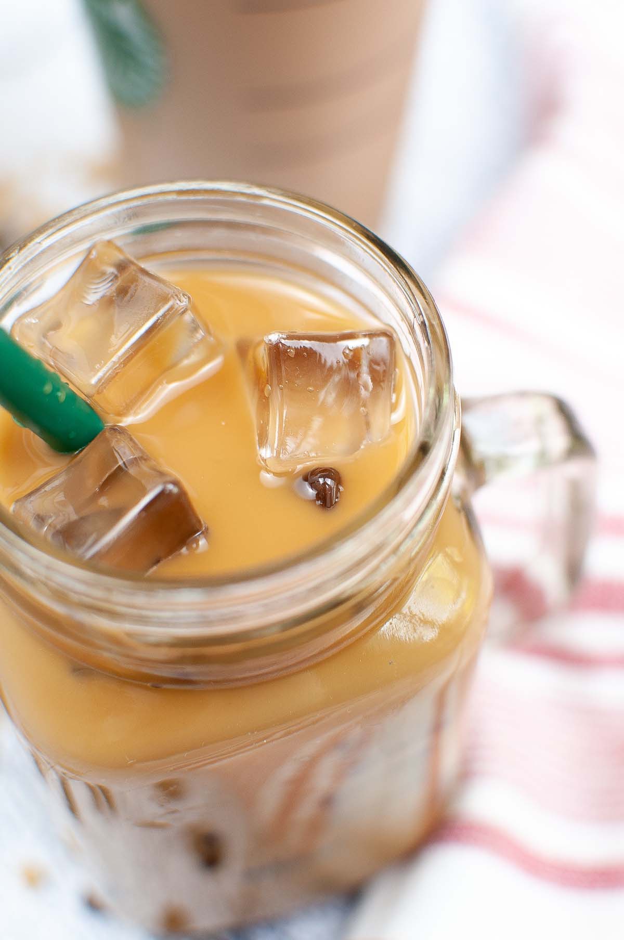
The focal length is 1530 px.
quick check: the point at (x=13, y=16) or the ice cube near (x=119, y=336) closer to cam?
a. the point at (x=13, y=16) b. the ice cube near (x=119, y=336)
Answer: b.
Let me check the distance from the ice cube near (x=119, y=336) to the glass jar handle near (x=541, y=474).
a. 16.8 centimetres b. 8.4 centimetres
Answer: b.
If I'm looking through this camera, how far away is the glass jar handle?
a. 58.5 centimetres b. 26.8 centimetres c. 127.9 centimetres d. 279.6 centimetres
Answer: b.
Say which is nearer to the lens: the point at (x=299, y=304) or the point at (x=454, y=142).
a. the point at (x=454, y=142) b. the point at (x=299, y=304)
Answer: b.
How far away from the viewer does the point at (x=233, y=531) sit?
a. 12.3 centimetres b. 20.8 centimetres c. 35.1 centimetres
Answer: b.
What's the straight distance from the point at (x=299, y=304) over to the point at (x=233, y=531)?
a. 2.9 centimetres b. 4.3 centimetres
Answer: b.
